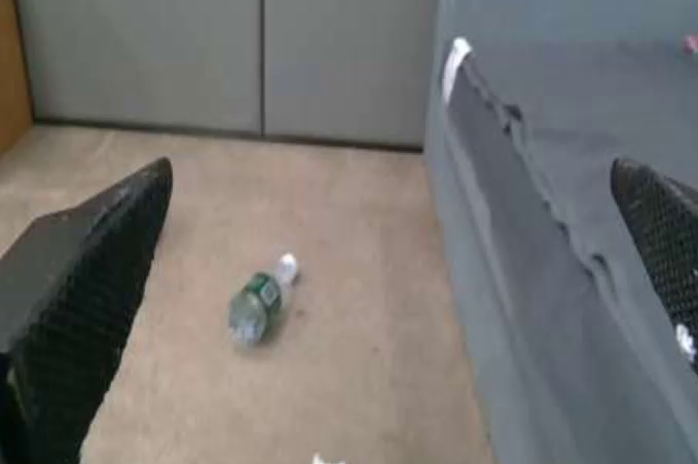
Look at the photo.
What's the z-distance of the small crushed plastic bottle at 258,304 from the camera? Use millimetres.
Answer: It's 726 millimetres away.
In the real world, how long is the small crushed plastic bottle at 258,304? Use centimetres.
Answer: Around 16.6 centimetres long.
